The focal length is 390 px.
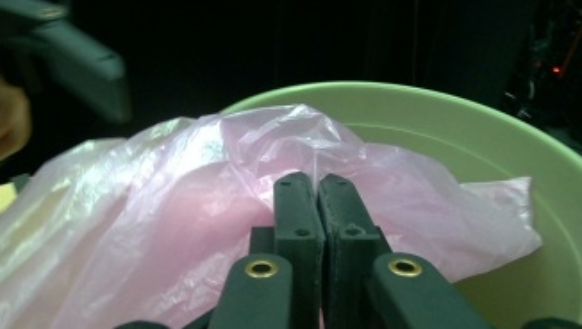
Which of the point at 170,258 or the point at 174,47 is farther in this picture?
the point at 174,47

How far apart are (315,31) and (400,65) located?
364 millimetres

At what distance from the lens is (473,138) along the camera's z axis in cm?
26.1

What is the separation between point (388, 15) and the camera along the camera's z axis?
1441 mm

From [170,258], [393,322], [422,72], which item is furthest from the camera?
[422,72]

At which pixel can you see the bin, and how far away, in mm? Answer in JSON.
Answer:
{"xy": [581, 222], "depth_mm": 197}

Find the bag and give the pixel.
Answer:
(168,195)

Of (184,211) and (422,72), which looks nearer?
(184,211)

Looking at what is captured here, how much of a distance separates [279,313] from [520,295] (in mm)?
216

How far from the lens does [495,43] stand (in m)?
1.40

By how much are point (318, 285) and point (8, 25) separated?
158 millimetres

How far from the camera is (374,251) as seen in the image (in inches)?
3.05

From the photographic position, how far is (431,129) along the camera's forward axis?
0.28 metres

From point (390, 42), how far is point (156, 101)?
90.5cm

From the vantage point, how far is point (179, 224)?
0.12m

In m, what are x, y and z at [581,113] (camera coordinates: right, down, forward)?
(1.231, -0.215, 1.681)

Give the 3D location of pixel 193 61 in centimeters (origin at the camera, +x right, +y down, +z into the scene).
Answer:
(-35.0, -36.8, 139.6)

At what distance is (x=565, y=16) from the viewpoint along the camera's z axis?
162.0cm

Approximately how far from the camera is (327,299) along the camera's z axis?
8.1 centimetres
